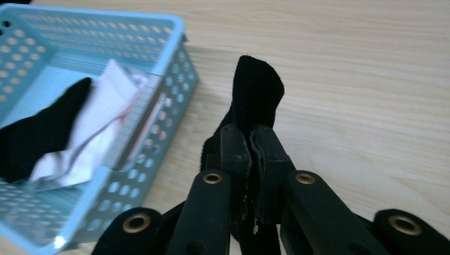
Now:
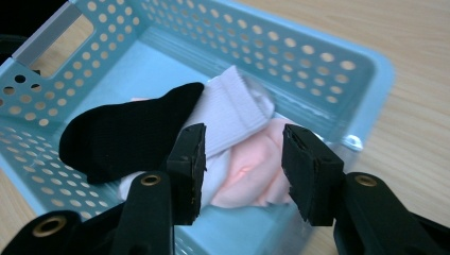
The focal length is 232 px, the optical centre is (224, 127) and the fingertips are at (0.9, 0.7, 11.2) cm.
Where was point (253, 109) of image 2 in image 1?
[128, 85]
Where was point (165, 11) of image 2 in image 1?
[60, 34]
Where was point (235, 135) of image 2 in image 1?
[116, 107]
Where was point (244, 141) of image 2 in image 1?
[127, 110]
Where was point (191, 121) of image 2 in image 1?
[85, 108]
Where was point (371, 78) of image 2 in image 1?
[174, 32]
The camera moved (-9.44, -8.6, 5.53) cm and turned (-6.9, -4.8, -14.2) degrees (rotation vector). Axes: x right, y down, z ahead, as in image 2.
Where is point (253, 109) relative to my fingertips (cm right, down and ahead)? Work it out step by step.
Same point in image 1: (128, 85)
Lens distortion: small
Without the rotation = (128, 85) rotated by (6.9, 4.8, 14.2) degrees = (164, 37)
Shift in x = 164 - 253 = -89 px
Pixels from centre = 164 - 224 = -60 px
Depth = (focal length * move right - pixels from centre * move ahead) / shift = (232 * (-9.44) - (-60) * 5.53) / (-89) = (-2190.08 - (-331.8)) / (-89) = -1858.28 / (-89) = 20.9 cm
Right of the camera = (x - centre x) * depth / focal length = (253 - 224) * 20.9 / 232 = 2.6 cm
Down from the camera = (y - centre y) * depth / focal length = (109 - 127) * 20.9 / 232 = -1.6 cm
Offset = (right, down, depth) - fingertips = (2.6, -1.6, 20.9) - (0.9, 0.7, 11.2) = (1.7, -2.3, 9.7) cm
Between the fingers? no
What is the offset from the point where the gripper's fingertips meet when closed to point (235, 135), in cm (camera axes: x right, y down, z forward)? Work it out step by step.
Same point in image 1: (116, 107)
Lens distortion: small
Without the rotation = (116, 107) rotated by (6.9, 4.8, 14.2) degrees = (148, 56)
Shift in x = 148 - 235 = -87 px
Pixels from centre = 148 - 224 = -76 px
Depth = (focal length * move right - pixels from centre * move ahead) / shift = (232 * (-9.44) - (-76) * 5.53) / (-87) = (-2190.08 - (-420.28)) / (-87) = -1769.8 / (-87) = 20.3 cm
Right of the camera = (x - centre x) * depth / focal length = (235 - 224) * 20.3 / 232 = 1.0 cm
Down from the camera = (y - centre y) * depth / focal length = (135 - 127) * 20.3 / 232 = 0.7 cm
Offset = (right, down, depth) - fingertips = (1.0, 0.7, 20.3) - (0.9, 0.7, 11.2) = (0.1, 0.0, 9.1) cm
Between the fingers? no
